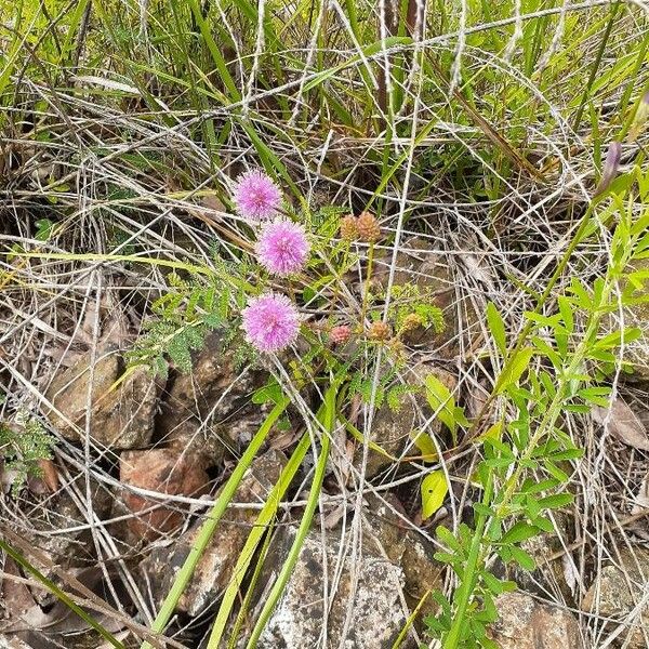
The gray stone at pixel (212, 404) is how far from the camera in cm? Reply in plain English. It's roughly 41.0 centimetres from the lens.
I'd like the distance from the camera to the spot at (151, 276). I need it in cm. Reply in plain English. Somewhere near 43.5 centimetres.
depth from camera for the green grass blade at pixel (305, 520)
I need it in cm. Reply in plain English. Approximately 35.9 centimetres.
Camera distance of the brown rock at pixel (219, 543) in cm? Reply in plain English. Approximately 38.2 centimetres.
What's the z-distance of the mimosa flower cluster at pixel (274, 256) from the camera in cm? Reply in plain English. About 37.8 centimetres from the camera.
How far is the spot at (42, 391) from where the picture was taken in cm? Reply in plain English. 41.3 centimetres from the camera.
